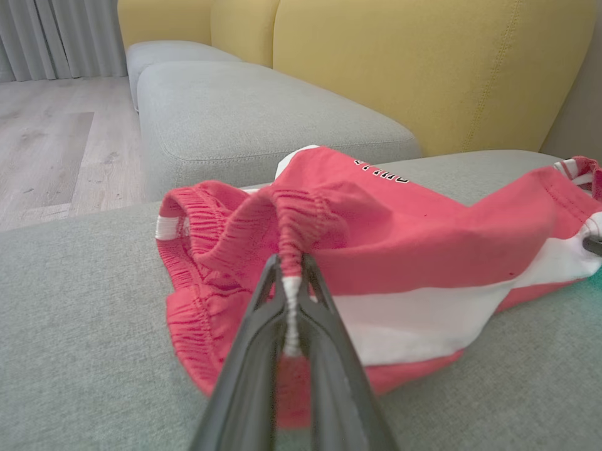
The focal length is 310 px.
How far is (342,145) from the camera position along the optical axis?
0.594 metres

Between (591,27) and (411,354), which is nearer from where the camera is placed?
(411,354)

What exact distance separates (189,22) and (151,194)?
2286 mm

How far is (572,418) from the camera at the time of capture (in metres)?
0.138

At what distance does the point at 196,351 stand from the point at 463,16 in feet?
2.510

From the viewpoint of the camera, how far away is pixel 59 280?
0.620 feet

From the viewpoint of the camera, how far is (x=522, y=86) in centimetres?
62.1

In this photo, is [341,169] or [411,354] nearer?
[411,354]

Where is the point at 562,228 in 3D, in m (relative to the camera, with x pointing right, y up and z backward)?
(0.199, -0.003, -0.235)

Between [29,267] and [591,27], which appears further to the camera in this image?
[591,27]

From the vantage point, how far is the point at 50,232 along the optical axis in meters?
0.245

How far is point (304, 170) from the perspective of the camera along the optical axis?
286mm

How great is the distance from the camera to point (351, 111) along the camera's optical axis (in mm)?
727

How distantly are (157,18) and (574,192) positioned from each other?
279.2 centimetres

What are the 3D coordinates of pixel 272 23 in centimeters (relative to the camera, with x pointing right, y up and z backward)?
(-12.9, 91.0, -139.8)

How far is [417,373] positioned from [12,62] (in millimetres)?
3698

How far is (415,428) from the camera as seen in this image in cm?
12.9

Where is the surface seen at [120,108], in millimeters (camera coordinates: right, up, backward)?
(-1145, 749, -1916)

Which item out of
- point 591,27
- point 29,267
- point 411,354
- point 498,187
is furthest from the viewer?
point 591,27

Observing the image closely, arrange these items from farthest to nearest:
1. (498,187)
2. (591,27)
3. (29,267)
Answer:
(591,27)
(498,187)
(29,267)

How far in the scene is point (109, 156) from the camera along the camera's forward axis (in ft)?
4.180

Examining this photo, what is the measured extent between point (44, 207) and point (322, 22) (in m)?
1.082

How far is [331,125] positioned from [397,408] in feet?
1.856
